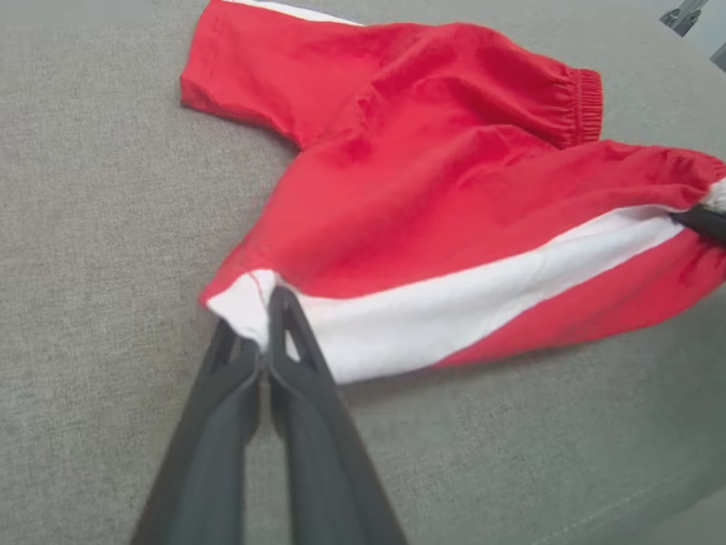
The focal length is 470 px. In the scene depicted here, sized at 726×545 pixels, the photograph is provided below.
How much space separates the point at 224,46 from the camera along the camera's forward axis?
0.31 meters

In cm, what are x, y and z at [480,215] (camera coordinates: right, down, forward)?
(6.2, -3.1, 26.6)

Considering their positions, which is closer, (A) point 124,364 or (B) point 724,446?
(A) point 124,364

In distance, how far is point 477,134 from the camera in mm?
307

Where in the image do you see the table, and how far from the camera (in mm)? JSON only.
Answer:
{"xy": [640, 450], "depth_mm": 277}

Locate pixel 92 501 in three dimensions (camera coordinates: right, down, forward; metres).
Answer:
(-0.108, 0.094, 0.170)

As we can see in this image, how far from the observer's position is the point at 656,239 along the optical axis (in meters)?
0.26

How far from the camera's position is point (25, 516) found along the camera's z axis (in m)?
0.16

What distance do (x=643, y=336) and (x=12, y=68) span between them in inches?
17.26

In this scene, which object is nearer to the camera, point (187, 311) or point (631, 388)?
point (187, 311)

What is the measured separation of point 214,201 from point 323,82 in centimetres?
12.7

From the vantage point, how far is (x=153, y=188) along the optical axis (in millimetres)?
244

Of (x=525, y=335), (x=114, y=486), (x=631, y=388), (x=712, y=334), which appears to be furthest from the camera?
(x=712, y=334)

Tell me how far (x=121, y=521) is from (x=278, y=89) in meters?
0.26

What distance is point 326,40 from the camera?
0.34m

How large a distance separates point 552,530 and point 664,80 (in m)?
0.50

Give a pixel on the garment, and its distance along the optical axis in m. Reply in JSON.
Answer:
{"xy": [451, 190], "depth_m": 0.278}

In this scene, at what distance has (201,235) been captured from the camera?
24.0cm

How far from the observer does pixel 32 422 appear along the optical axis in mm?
173
